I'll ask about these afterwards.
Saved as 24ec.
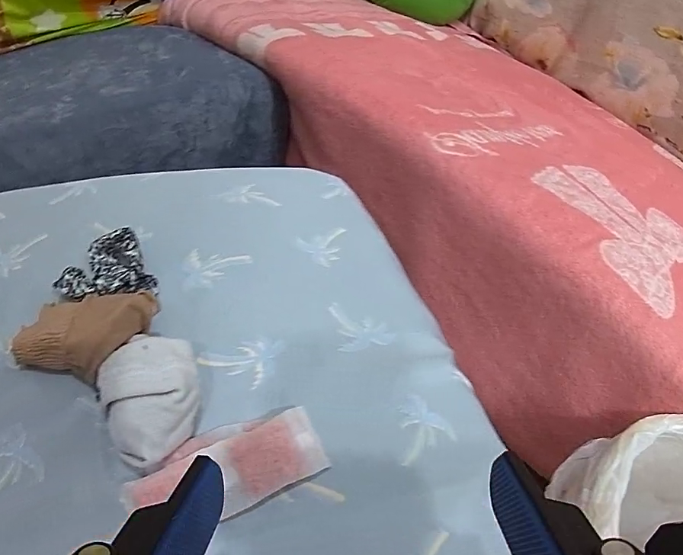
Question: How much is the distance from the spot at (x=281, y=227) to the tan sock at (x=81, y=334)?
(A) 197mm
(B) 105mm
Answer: (A)

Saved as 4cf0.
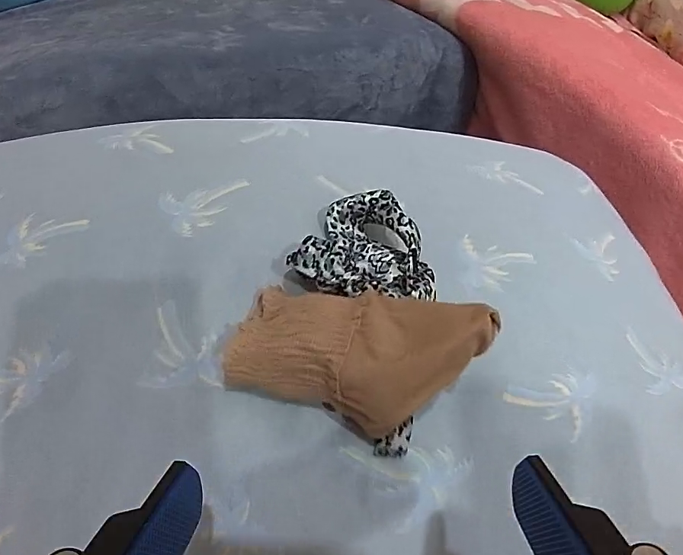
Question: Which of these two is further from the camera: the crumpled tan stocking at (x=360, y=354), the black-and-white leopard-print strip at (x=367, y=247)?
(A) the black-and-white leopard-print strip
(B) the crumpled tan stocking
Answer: (A)

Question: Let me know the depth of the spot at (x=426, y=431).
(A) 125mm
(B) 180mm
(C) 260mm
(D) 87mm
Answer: (B)

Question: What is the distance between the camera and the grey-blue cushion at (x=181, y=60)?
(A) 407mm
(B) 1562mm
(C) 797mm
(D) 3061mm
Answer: (A)

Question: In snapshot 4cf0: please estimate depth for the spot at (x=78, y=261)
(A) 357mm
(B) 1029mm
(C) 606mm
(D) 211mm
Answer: (D)

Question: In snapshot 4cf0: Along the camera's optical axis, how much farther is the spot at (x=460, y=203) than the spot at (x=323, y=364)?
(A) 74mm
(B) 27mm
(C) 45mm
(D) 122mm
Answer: (D)

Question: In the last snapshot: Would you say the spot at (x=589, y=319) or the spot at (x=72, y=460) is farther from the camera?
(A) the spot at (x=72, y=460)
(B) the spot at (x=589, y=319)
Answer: (B)

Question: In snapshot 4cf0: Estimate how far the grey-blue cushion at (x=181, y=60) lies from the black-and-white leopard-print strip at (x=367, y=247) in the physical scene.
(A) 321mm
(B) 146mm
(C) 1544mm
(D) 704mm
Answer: (A)

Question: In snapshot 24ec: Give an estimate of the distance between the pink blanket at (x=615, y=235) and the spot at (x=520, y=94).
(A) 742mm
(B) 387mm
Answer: (B)

